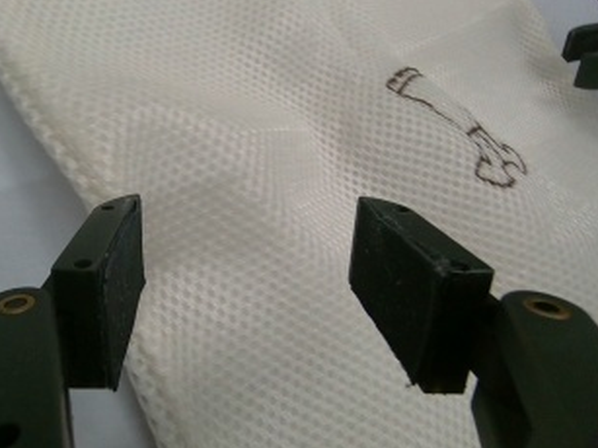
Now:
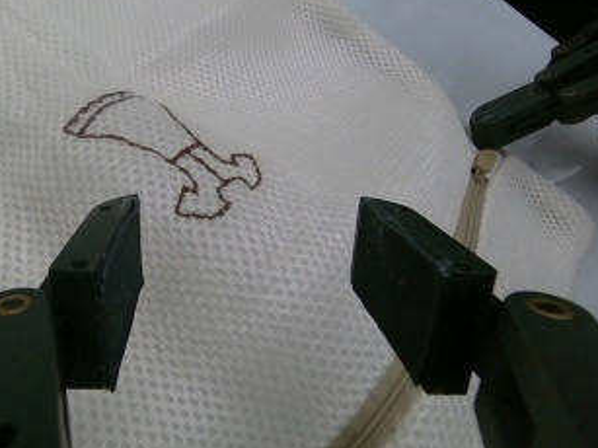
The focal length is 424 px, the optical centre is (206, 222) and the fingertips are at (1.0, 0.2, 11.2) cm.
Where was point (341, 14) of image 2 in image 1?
[548, 54]
